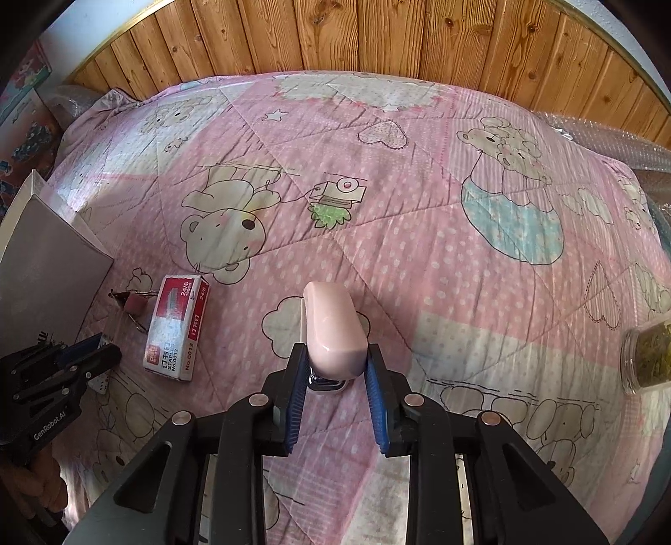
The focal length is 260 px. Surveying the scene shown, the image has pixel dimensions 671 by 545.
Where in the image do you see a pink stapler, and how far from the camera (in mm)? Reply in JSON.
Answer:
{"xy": [333, 323], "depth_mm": 116}

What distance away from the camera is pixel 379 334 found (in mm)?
135

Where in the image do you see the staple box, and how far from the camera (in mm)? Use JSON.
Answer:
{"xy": [176, 327], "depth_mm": 135}

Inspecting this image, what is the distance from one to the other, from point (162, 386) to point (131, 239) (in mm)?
144

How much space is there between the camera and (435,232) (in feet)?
0.51

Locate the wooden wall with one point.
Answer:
(377, 37)

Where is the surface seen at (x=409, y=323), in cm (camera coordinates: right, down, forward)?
(4.2, 2.2, 13.5)

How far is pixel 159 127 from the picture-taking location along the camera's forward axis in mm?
265

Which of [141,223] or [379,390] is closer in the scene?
[379,390]

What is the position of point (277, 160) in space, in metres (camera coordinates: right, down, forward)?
(-0.047, -0.103, 0.195)

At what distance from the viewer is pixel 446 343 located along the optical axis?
0.421ft

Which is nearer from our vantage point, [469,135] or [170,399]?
[170,399]

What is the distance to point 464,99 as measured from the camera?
0.21 meters

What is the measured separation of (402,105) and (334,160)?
11.8 cm

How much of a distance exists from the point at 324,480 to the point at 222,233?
0.17m

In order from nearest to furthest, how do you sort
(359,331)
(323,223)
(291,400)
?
(291,400) → (359,331) → (323,223)

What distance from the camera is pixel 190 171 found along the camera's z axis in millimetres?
207

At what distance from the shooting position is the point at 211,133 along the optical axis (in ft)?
0.76

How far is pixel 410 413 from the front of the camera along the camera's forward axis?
71 mm

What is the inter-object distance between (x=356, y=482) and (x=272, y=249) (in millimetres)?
147
